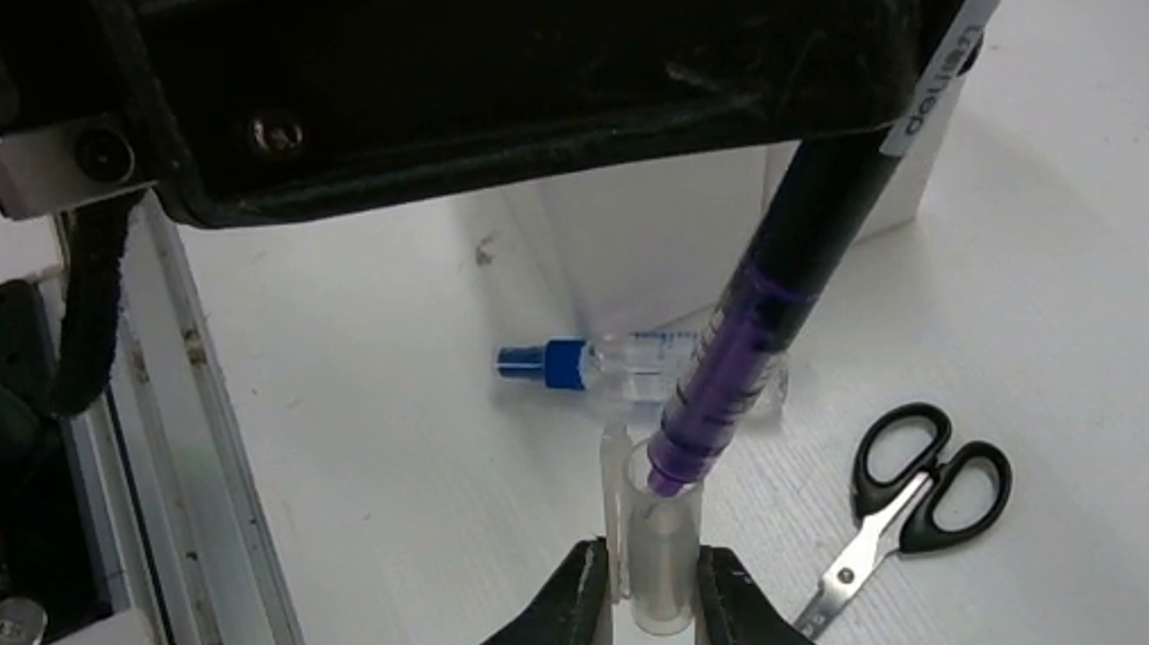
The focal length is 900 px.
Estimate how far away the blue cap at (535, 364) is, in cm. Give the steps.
True size ~ 3.9 cm
Edges: (496, 364), (580, 364)
Size in the image = 580 - 496 = 84 px
Distance = focal length * true size / size in the image = 900 * 3.9 / 84 = 41.8 cm
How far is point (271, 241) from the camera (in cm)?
46.2
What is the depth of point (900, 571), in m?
0.366
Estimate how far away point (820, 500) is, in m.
0.381
